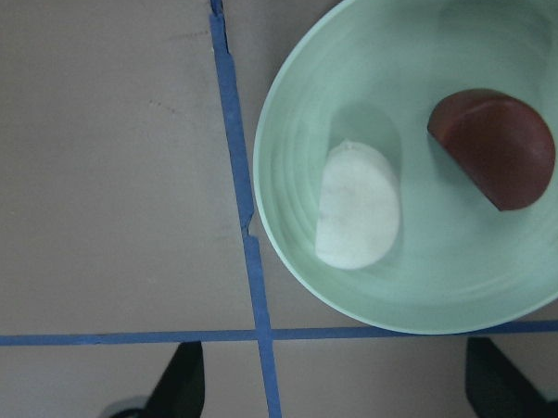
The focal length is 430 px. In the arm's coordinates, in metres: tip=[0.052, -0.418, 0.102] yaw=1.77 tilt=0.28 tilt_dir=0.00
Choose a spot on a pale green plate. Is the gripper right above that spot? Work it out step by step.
Pale green plate: pixel (416, 38)
Spot straight below the gripper: (329, 259)
Error right in the image: about 0.043 m
Error up in the image: about 0.106 m
Image right, in the arm's axes = (cos(yaw), sin(yaw)) = (cos(1.77), sin(1.77)) = (-0.198, 0.980)
Image up, in the arm's axes = (-sin(yaw), cos(yaw)) = (-0.980, -0.198)
Move = error right * image right + error up * image up = 0.043 * (-0.198, 0.980) + 0.106 * (-0.980, -0.198) = (-0.112, 0.021) m
Target = tip + move = (0.052, -0.418) + (-0.112, 0.021) = (-0.060, -0.397) m
Length of the move = sqrt((-0.112)^2 + 0.021^2) = 0.114 m
Lined up (within 0.02 m)? 0.114 >= 0.02, so no
